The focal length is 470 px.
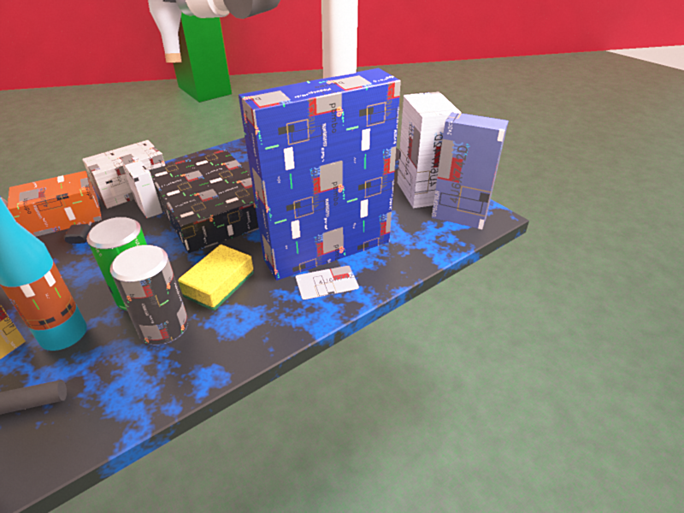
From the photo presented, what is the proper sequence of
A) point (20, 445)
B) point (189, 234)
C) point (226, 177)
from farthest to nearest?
1. point (226, 177)
2. point (189, 234)
3. point (20, 445)

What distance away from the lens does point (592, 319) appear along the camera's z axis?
70.62 inches

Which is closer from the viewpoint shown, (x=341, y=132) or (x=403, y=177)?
(x=341, y=132)

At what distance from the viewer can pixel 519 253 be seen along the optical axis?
210.1cm

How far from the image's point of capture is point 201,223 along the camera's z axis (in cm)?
74.6

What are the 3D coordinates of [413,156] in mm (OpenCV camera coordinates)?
(125, -174, 816)

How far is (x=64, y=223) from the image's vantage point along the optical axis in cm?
81.3

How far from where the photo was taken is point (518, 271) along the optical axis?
2.009 meters

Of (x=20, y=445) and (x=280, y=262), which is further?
(x=280, y=262)

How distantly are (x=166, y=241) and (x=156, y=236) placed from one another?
0.026 meters

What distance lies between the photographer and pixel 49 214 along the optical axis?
792 millimetres

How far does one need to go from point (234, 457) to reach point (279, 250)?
96.0 centimetres

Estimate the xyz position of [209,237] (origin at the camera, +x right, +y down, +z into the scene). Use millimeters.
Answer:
(-218, -32, 768)

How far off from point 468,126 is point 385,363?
3.609 ft

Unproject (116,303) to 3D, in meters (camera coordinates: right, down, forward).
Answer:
(-0.319, 0.066, 0.661)

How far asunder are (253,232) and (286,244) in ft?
0.489

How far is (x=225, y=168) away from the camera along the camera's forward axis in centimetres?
86.4

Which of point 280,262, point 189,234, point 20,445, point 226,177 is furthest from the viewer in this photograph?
point 226,177

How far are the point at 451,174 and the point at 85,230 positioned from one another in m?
0.618

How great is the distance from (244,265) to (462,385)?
111.8 centimetres

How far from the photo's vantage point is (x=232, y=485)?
1327 millimetres

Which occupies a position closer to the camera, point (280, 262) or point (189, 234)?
point (280, 262)

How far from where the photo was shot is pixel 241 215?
0.778 m
